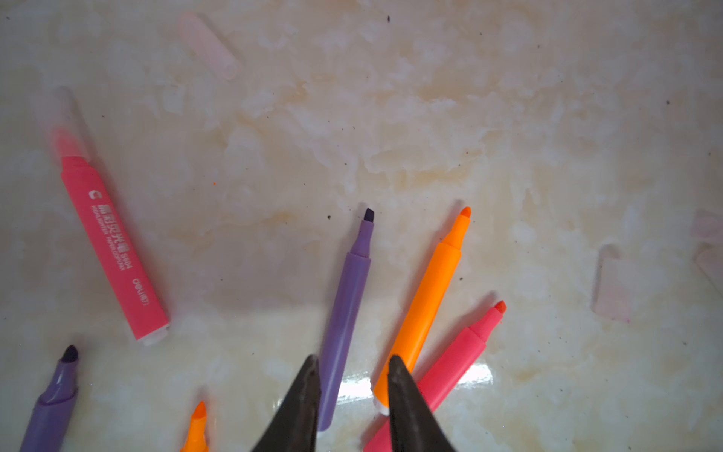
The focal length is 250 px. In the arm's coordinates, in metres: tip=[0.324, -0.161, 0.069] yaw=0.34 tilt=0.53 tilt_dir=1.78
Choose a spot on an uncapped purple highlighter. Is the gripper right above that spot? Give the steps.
Uncapped purple highlighter: pixel (348, 313)
Spot straight below the gripper: (343, 326)
Gap right in the picture ≈ 0.003 m
Gap up in the picture ≈ 0.008 m
Picture right, in the arm's axes = (cos(yaw), sin(yaw)) = (cos(0.34), sin(0.34)) = (0.943, 0.333)
Picture up, in the arm's axes = (-sin(yaw), cos(yaw)) = (-0.333, 0.943)
Move = gap right × picture right + gap up × picture up = 0.003 × (0.943, 0.333) + 0.008 × (-0.333, 0.943) = (0.000, 0.009) m
Goal = tip + move = (0.324, -0.161) + (0.000, 0.009) = (0.324, -0.152) m
Length of the move = √(0.000² + 0.009²) = 0.009 m
Lined up (within 0.02 m)? 0.009 < 0.02, so yes
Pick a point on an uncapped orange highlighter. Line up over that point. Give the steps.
Uncapped orange highlighter: pixel (428, 301)
Spot straight below the gripper: (343, 326)
Gap right in the picture ≈ 0.049 m
Gap up in the picture ≈ 0.012 m
Picture right, in the arm's axes = (cos(yaw), sin(yaw)) = (cos(0.34), sin(0.34)) = (0.943, 0.333)
Picture up, in the arm's axes = (-sin(yaw), cos(yaw)) = (-0.333, 0.943)
Move = gap right × picture right + gap up × picture up = 0.049 × (0.943, 0.333) + 0.012 × (-0.333, 0.943) = (0.042, 0.028) m
Goal = tip + move = (0.324, -0.161) + (0.042, 0.028) = (0.366, -0.133) m
Length of the move = √(0.042² + 0.028²) = 0.050 m
Lined up to begin with (within 0.02 m)? 0.050 ≥ 0.02, so no
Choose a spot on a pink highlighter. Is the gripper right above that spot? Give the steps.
Pink highlighter: pixel (458, 356)
Spot straight below the gripper: (343, 326)
Gap right in the picture ≈ 0.068 m
Gap up in the picture ≈ -0.019 m
Picture right, in the arm's axes = (cos(yaw), sin(yaw)) = (cos(0.34), sin(0.34)) = (0.943, 0.333)
Picture up, in the arm's axes = (-sin(yaw), cos(yaw)) = (-0.333, 0.943)
Move = gap right × picture right + gap up × picture up = 0.068 × (0.943, 0.333) + (-0.019) × (-0.333, 0.943) = (0.070, 0.005) m
Goal = tip + move = (0.324, -0.161) + (0.070, 0.005) = (0.394, -0.156) m
Length of the move = √(0.070² + 0.005²) = 0.070 m
Lined up (within 0.02 m)? 0.070 ≥ 0.02, so no
